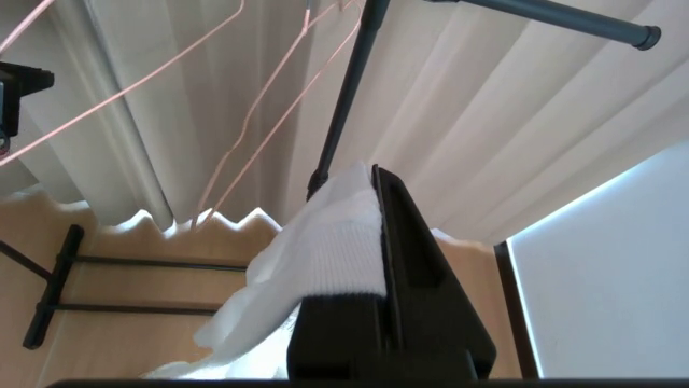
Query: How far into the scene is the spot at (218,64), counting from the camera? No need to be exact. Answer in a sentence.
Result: From the viewpoint of this photo, the spot at (218,64) is 72 cm away.
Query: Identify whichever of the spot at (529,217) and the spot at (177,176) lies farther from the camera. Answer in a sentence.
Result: Comparing how far the spot at (529,217) and the spot at (177,176) are from the camera, the farther is the spot at (529,217).
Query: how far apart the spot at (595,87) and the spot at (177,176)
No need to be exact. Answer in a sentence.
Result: The estimated distance from the spot at (177,176) to the spot at (595,87) is 116 cm.
